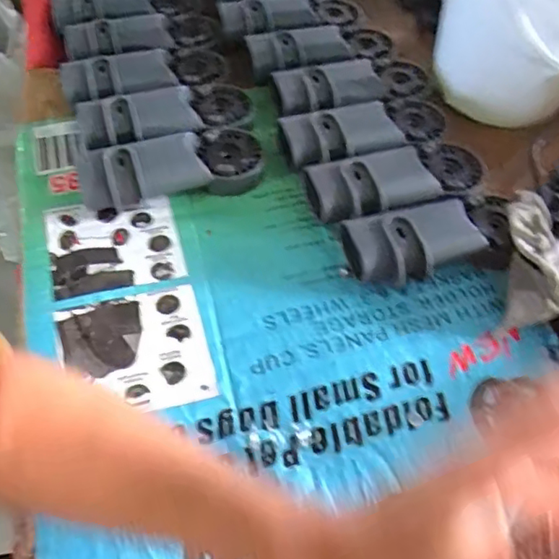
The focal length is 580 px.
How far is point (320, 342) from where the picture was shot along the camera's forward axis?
17.01 inches

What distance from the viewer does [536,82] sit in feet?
1.780

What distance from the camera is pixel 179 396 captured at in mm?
404

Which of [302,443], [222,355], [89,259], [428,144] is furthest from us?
[428,144]

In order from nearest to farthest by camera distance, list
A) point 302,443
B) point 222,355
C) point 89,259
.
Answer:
point 302,443
point 222,355
point 89,259

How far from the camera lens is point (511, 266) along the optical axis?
45.3 cm

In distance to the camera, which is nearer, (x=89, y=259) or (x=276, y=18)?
(x=89, y=259)

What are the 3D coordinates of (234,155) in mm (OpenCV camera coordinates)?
(-41, -112, 522)

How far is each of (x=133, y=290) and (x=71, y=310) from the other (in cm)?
4.9

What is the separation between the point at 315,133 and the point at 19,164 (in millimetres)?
269

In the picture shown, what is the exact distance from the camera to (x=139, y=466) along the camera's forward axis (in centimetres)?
24.6

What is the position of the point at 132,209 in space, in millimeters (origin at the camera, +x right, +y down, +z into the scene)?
(-129, -61, 504)

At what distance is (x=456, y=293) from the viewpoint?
462mm

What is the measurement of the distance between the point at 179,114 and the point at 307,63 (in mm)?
146

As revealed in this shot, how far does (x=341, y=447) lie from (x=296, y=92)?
1.126ft

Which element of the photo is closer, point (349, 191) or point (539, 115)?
point (349, 191)

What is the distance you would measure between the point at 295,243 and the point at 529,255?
18.5 cm

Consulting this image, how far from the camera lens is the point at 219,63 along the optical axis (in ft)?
1.984

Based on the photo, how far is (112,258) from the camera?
47.6 centimetres

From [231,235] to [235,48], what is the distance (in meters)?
0.237

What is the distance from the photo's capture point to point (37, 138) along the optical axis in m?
0.551

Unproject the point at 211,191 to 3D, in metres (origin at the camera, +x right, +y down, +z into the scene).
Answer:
(-0.061, -0.079, 0.514)

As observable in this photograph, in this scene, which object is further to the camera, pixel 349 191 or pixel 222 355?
pixel 349 191
